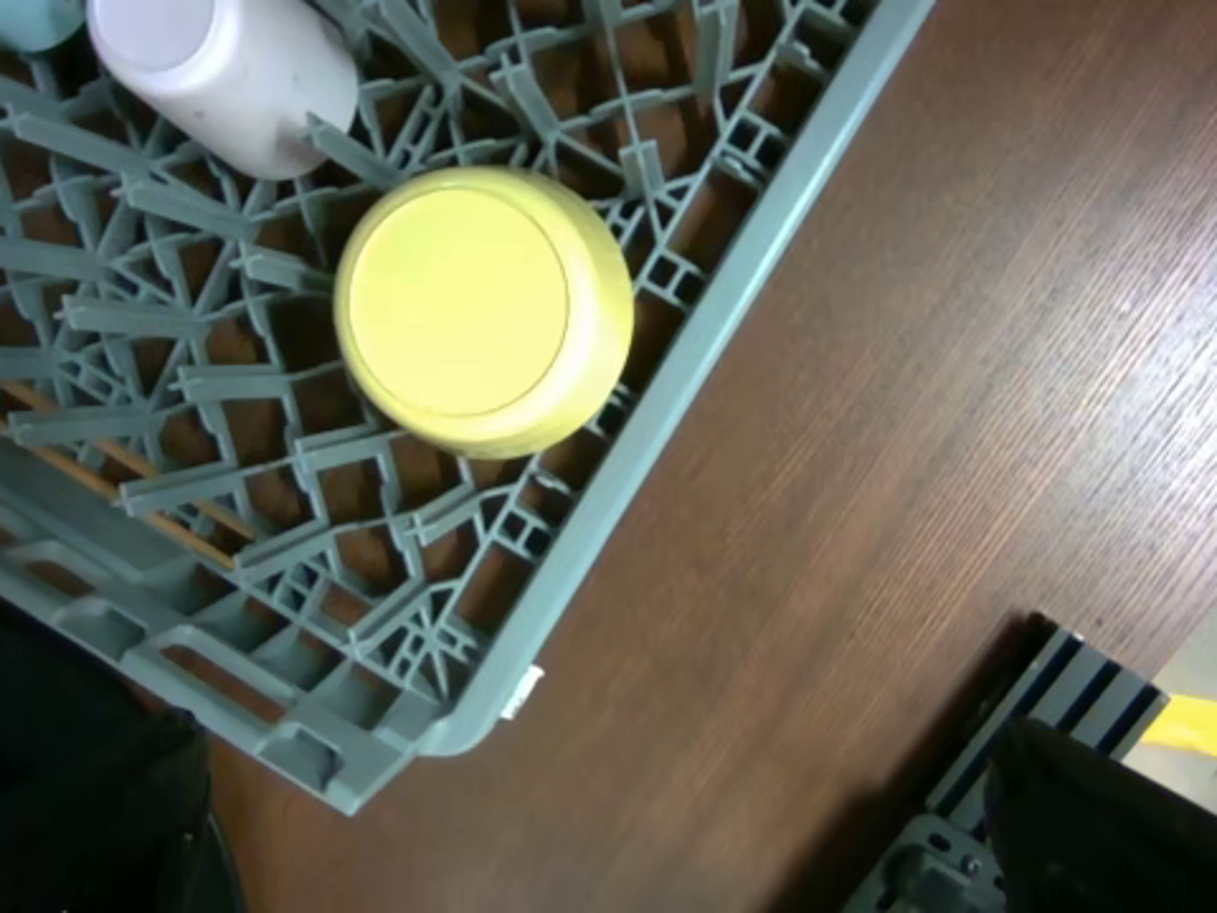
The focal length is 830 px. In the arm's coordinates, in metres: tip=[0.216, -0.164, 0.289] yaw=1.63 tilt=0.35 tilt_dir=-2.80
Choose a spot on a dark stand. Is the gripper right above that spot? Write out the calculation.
Dark stand: at (1058, 759)
Going straight down, the gripper lands at: (660, 469)
Error right in the image: about 0.047 m
Error up in the image: about 0.006 m (measured parallel to the ground, though from here the point appears below the landing spot)
Image right, in the arm's axes = (cos(yaw), sin(yaw)) = (cos(1.63), sin(1.63)) = (-0.059, 0.998)
Image up, in the arm's axes = (-sin(yaw), cos(yaw)) = (-0.998, -0.059)
Move = error right * image right + error up * image up = 0.047 * (-0.059, 0.998) + 0.006 * (-0.998, -0.059) = (-0.009, 0.047) m
New position = tip + move = (0.216, -0.164) + (-0.009, 0.047) = (0.207, -0.117) m
Length of the move = sqrt((-0.009)^2 + 0.047^2) = 0.048 m
Lined up (within 0.02 m)? 0.048 >= 0.02, so no
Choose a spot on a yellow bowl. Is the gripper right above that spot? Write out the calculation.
Yellow bowl: at (485, 310)
Going straight down, the gripper lands at: (660, 469)
Error right in the image: about -0.061 m
Error up in the image: about 0.067 m
Image right, in the arm's axes = (cos(yaw), sin(yaw)) = (cos(1.63), sin(1.63)) = (-0.059, 0.998)
Image up, in the arm's axes = (-sin(yaw), cos(yaw)) = (-0.998, -0.059)
Move = error right * image right + error up * image up = -0.061 * (-0.059, 0.998) + 0.067 * (-0.998, -0.059) = (-0.063, -0.065) m
New position = tip + move = (0.216, -0.164) + (-0.063, -0.065) = (0.153, -0.229) m
Length of the move = sqrt((-0.063)^2 + (-0.065)^2) = 0.091 m
Lined up (within 0.02 m)? 0.091 >= 0.02, so no
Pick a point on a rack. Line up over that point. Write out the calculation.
Rack: at (297, 632)
Going straight down, the gripper lands at: (660, 469)
Error right in the image: about -0.174 m
Error up in the image: about -0.080 m
Image right, in the arm's axes = (cos(yaw), sin(yaw)) = (cos(1.63), sin(1.63)) = (-0.059, 0.998)
Image up, in the arm's axes = (-sin(yaw), cos(yaw)) = (-0.998, -0.059)
Move = error right * image right + error up * image up = -0.174 * (-0.059, 0.998) + (-0.080) * (-0.998, -0.059) = (0.090, -0.169) m
New position = tip + move = (0.216, -0.164) + (0.090, -0.169) = (0.306, -0.333) m
Length of the move = sqrt(0.090^2 + (-0.169)^2) = 0.191 m
Already lined up (within 0.02 m)? 0.191 >= 0.02, so no
